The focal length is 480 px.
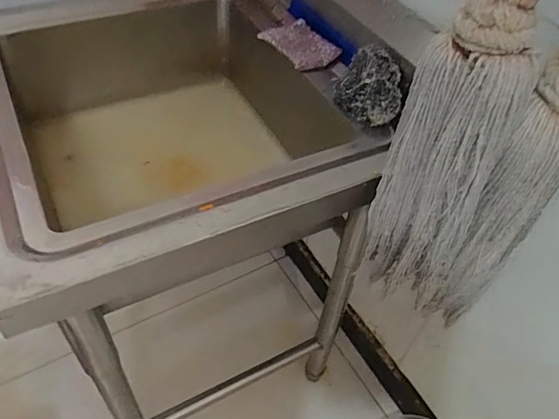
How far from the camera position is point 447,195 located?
519 millimetres

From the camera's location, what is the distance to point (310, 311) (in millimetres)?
1283

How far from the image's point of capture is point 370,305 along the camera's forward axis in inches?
42.23

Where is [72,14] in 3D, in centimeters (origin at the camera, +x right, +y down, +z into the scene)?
(-33.1, -31.2, 77.1)

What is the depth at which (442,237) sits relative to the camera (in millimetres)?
550

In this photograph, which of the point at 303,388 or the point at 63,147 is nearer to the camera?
the point at 63,147

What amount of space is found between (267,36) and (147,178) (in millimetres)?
321

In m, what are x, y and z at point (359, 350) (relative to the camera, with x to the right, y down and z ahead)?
(0.196, 0.344, 1.177)

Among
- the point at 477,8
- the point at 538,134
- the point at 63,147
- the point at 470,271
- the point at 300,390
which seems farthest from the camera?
the point at 300,390

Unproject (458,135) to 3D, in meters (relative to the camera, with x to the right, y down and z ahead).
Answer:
(0.180, -0.075, 0.486)

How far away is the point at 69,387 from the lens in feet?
3.595

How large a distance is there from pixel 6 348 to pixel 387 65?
40.89 inches

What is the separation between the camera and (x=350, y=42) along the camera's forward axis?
762mm

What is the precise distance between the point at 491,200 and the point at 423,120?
0.125 m

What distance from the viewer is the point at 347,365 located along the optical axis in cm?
116.9

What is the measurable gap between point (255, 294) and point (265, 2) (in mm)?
766

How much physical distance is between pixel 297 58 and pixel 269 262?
71.5 cm

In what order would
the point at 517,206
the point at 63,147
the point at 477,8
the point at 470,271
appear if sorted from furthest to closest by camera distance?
the point at 63,147, the point at 470,271, the point at 517,206, the point at 477,8

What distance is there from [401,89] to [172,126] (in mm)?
489

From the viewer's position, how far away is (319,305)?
1.268 meters

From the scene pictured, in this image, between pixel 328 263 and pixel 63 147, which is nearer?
pixel 63 147

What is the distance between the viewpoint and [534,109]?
0.471m

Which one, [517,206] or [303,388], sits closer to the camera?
[517,206]
